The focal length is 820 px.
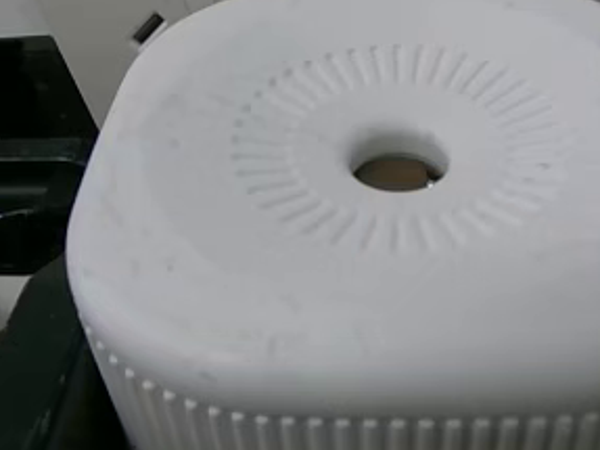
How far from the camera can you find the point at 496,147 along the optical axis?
0.237 ft

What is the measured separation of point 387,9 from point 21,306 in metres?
0.05

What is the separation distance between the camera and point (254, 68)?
8.0 cm

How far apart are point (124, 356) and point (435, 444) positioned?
2.3cm

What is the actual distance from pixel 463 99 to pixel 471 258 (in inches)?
0.82

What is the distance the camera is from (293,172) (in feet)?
0.23

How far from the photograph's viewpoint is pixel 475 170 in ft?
0.23

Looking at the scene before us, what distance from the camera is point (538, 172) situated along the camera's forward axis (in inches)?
2.72

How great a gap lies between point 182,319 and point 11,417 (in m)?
0.02

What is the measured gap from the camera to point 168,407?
6.2 centimetres

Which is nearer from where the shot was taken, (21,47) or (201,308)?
(201,308)

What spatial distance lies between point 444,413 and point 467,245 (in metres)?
0.01

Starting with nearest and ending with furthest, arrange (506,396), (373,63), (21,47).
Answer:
(506,396) → (373,63) → (21,47)

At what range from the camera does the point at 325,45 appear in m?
0.08

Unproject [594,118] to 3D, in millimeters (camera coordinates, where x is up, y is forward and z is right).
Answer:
(10, 72, 27)

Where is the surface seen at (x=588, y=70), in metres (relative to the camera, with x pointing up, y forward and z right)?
(0.015, 0.077, 0.028)

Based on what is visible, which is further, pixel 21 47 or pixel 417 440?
pixel 21 47

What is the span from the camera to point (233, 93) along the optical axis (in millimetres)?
78

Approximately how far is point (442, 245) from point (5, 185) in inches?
3.81

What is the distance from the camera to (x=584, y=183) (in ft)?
0.22

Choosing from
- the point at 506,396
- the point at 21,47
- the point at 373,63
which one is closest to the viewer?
the point at 506,396

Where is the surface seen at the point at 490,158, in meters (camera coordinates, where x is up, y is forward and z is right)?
(0.006, 0.071, 0.017)
